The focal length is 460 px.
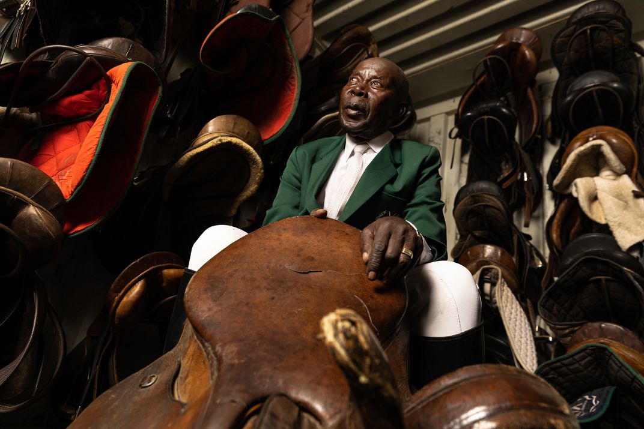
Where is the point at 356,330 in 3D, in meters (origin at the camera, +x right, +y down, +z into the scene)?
(0.02, 0.08, 0.32)

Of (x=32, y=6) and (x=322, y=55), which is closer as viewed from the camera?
(x=32, y=6)

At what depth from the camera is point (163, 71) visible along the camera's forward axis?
5.40 ft

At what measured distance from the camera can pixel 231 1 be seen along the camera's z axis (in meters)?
1.89

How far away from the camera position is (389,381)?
33cm

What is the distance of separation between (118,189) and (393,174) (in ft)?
2.53

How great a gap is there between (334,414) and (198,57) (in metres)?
1.90

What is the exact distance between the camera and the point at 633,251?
1.49 metres

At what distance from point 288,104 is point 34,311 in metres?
1.12

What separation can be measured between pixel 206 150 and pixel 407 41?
56.5 inches

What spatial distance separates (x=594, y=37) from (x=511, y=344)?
1.39m

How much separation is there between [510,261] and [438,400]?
147 cm

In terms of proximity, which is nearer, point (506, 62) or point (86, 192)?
point (86, 192)

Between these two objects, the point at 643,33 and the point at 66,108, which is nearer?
the point at 66,108

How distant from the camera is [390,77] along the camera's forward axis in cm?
111

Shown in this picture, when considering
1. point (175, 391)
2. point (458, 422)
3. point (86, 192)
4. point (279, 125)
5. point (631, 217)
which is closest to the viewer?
point (458, 422)

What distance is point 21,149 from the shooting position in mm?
1294

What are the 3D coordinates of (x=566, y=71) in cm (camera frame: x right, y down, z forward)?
(108, -63, 204)

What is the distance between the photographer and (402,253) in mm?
684

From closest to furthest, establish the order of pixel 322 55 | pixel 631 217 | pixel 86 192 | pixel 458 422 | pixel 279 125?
pixel 458 422 → pixel 86 192 → pixel 631 217 → pixel 279 125 → pixel 322 55

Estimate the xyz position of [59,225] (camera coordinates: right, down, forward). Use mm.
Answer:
(-573, 24, 1005)

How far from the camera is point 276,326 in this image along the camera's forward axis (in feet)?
1.70

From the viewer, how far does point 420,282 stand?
2.60ft
